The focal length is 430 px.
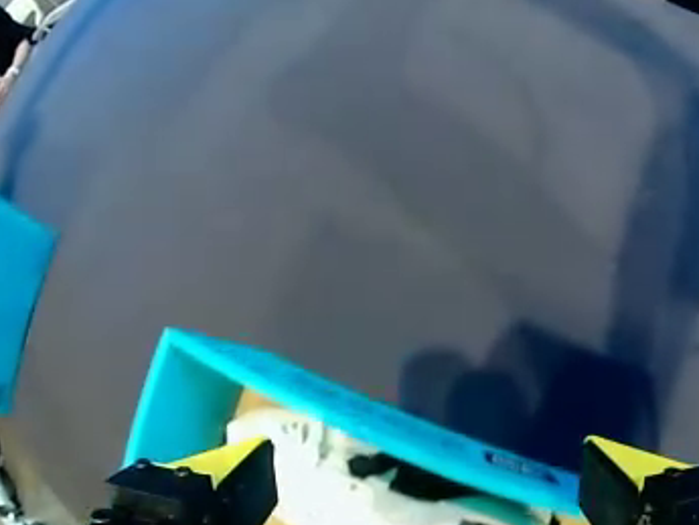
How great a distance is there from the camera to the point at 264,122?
0.50 metres

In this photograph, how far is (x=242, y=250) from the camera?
0.45 meters

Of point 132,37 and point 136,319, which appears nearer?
point 136,319

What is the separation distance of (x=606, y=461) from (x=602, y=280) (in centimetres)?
31.2

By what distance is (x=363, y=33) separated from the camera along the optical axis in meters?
0.51

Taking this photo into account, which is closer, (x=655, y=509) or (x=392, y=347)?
(x=655, y=509)

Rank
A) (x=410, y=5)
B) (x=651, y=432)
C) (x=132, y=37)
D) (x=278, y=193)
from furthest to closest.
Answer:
(x=132, y=37) → (x=410, y=5) → (x=278, y=193) → (x=651, y=432)

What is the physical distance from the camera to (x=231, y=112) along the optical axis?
518 mm

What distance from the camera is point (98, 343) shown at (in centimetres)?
47.5

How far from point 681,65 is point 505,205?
0.33 m

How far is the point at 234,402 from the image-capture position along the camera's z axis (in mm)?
393

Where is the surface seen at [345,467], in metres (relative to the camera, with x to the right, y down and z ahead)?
(-0.007, 0.147, 0.287)

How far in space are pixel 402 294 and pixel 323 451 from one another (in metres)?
0.16

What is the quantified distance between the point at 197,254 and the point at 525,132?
1.248 ft

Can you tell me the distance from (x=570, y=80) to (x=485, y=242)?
0.23m

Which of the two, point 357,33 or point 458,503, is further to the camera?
point 357,33

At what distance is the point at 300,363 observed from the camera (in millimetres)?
398

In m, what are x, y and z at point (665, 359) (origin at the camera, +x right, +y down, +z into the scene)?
(0.286, 0.089, 0.308)

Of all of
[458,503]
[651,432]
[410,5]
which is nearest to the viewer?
[458,503]

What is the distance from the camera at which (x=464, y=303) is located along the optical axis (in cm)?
37.5

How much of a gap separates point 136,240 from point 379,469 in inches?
15.90

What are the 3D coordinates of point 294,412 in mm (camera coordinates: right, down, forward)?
(-47, 118, 327)

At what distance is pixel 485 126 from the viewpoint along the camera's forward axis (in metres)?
0.42
